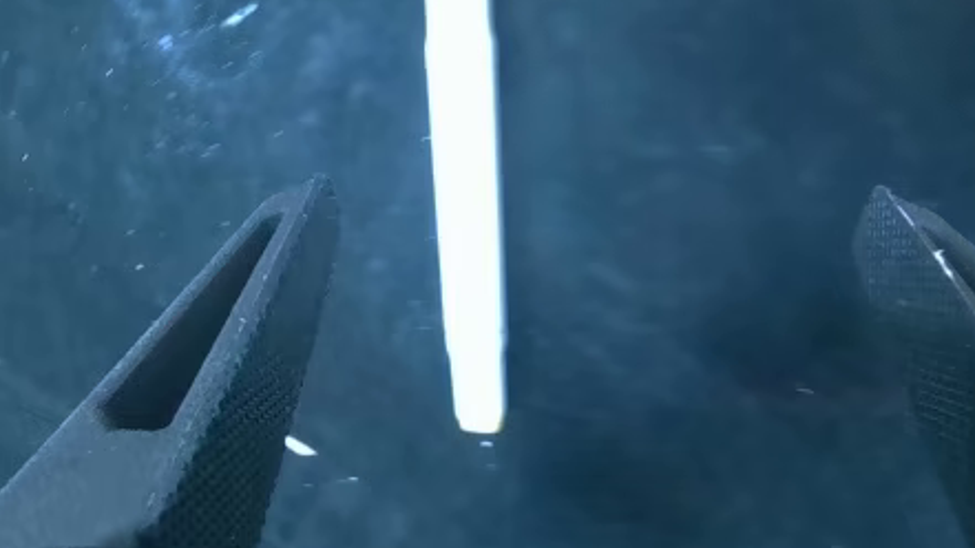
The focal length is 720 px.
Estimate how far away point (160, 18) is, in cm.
21.3
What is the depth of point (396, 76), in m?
0.21
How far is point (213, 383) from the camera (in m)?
0.08
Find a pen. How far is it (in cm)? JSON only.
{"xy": [465, 169], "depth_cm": 20.5}
